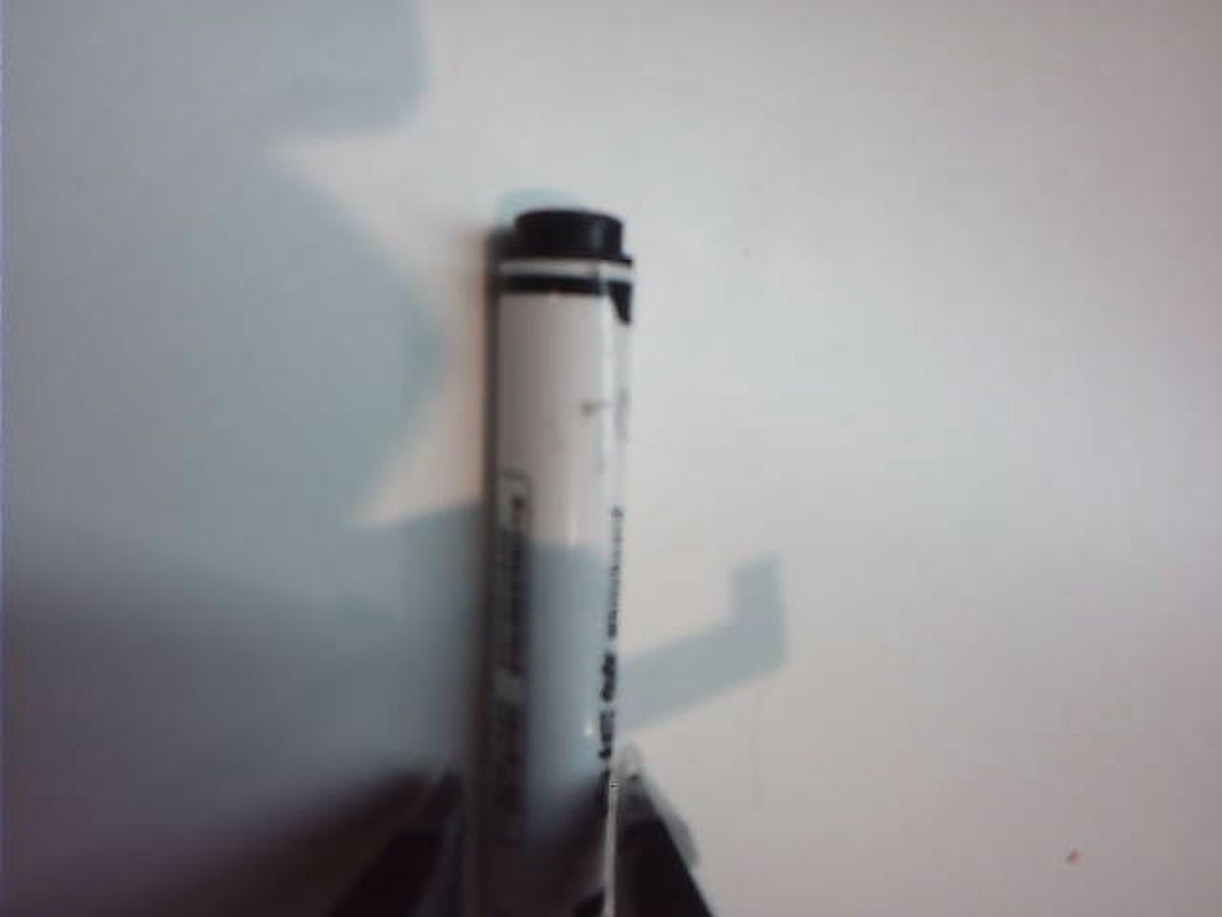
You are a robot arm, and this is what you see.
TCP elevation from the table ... 0.019 metres
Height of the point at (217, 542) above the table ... 0.000 metres
